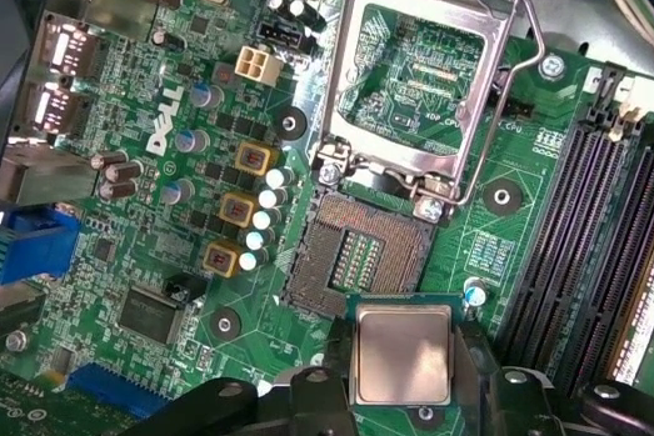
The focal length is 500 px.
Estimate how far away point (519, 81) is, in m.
0.16
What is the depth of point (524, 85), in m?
0.16
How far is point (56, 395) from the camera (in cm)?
16.8
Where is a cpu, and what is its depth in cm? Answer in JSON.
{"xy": [403, 351], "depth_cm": 15.4}
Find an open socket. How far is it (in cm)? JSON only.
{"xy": [360, 262], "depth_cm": 16.5}
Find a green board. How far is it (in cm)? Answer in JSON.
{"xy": [164, 220], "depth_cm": 18.1}
